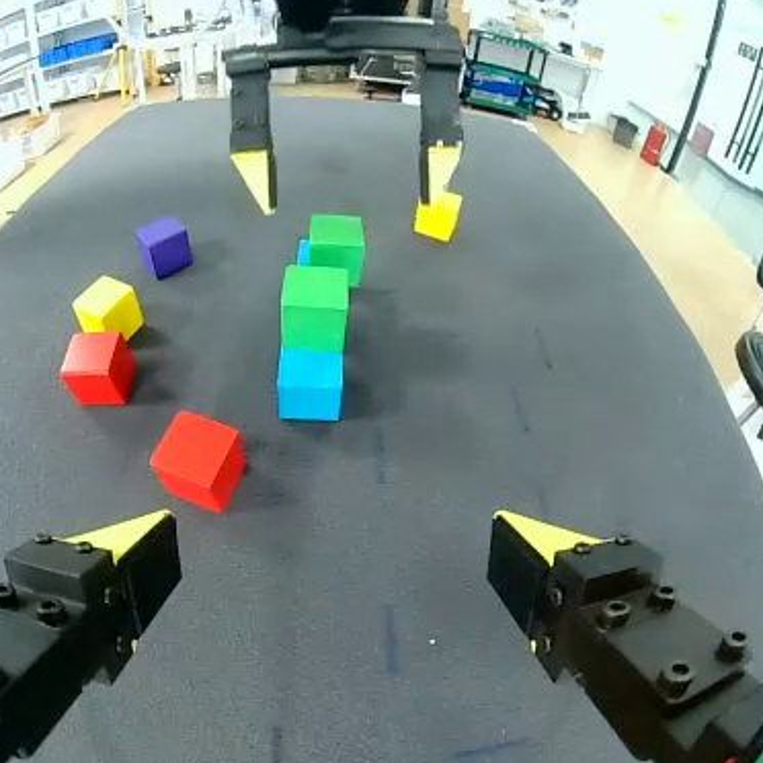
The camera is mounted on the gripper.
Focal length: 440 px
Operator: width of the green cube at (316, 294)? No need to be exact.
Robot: Around 29mm
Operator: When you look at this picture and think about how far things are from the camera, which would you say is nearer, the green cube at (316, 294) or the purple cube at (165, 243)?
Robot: The green cube
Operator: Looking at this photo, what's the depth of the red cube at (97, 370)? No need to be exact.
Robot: Around 191mm
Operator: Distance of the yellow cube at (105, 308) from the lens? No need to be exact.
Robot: Around 218mm
